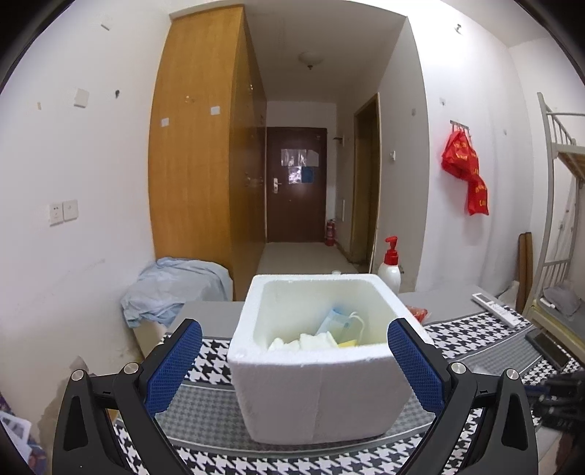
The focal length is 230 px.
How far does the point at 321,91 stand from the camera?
2.800m

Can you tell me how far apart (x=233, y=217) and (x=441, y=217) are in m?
1.419

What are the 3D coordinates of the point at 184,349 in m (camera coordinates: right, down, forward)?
(-0.051, 0.044, 0.089)

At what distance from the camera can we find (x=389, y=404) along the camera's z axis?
7.00 inches

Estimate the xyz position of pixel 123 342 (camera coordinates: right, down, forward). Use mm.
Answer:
(-971, 502, 932)

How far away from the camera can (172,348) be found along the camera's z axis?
3.13 inches

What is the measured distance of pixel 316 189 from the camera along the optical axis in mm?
3756

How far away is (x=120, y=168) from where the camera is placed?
3.006 ft

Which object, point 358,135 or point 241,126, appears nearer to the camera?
point 241,126

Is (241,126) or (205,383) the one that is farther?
(241,126)

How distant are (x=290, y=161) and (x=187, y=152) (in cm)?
264.2

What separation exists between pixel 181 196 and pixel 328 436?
1.448 meters

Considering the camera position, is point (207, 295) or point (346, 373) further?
point (207, 295)

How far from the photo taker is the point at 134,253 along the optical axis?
3.693ft

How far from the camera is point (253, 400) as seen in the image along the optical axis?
6.48 inches

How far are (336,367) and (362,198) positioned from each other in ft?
9.180

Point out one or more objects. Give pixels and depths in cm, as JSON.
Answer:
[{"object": "blue-white packet", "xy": [336, 322], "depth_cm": 29.8}, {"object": "white foam box", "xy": [318, 350], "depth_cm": 16.6}]

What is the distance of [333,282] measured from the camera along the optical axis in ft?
1.003
